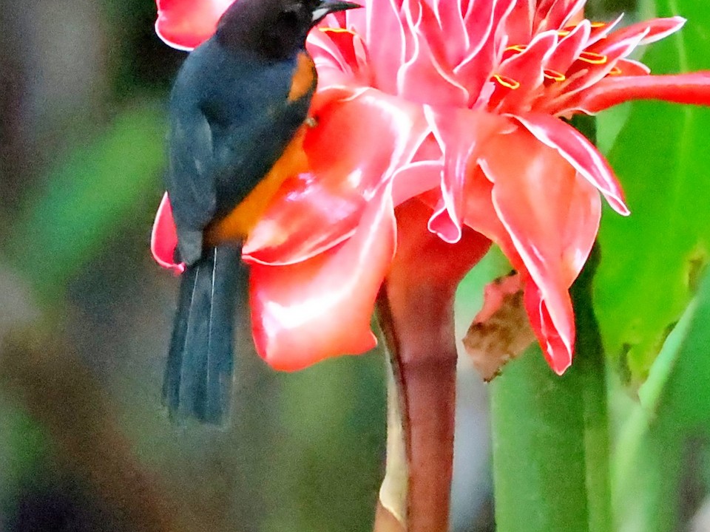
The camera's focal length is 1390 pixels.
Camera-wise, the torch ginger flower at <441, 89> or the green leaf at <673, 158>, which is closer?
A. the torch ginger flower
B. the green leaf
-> A.
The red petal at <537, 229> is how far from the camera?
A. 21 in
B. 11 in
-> A.
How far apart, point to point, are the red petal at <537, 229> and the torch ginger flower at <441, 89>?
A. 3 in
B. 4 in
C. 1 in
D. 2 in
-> A.
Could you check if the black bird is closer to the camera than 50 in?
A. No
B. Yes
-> B.
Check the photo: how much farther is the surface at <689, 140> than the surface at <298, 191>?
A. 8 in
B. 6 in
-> B.
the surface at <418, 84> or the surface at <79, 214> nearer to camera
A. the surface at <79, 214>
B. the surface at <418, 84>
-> B.
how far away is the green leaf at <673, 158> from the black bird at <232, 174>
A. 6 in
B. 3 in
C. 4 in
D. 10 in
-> D.
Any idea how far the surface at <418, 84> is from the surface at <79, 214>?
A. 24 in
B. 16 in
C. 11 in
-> C.
